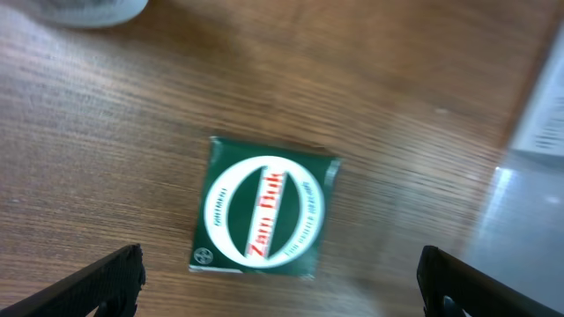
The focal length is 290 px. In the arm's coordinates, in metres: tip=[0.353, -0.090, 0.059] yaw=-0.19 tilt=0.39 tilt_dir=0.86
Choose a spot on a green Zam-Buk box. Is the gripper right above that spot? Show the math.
Green Zam-Buk box: at (267, 189)
Going straight down, the gripper lands at: (261, 217)
Offset right in the picture ≈ 0.002 m
Offset up in the picture ≈ 0.014 m
Picture right, in the arm's axes = (cos(yaw), sin(yaw)) = (cos(-0.19), sin(-0.19)) = (0.982, -0.189)
Picture up, in the arm's axes = (-sin(yaw), cos(yaw)) = (0.189, 0.982)
Move = offset right · picture right + offset up · picture up = 0.002 · (0.982, -0.189) + 0.014 · (0.189, 0.982) = (0.005, 0.013) m
Goal = tip + move = (0.353, -0.090) + (0.005, 0.013) = (0.358, -0.077) m
Distance to move = √(0.005² + 0.013²) = 0.014 m
Lined up (within 0.02 m)? 0.014 < 0.02, so yes
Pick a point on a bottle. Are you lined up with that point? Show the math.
Bottle: at (75, 13)
Going straight down, the gripper lands at: (261, 217)
Offset right in the picture ≈ -0.085 m
Offset up in the picture ≈ 0.096 m
Picture right, in the arm's axes = (cos(yaw), sin(yaw)) = (cos(-0.19), sin(-0.19)) = (0.982, -0.189)
Picture up, in the arm's axes = (-sin(yaw), cos(yaw)) = (0.189, 0.982)
Move = offset right · picture right + offset up · picture up = -0.085 · (0.982, -0.189) + 0.096 · (0.189, 0.982) = (-0.065, 0.110) m
Goal = tip + move = (0.353, -0.090) + (-0.065, 0.110) = (0.288, 0.020) m
Distance to move = √((-0.065)² + 0.110²) = 0.128 m
Lined up (within 0.02 m)? 0.128 ≥ 0.02, so no
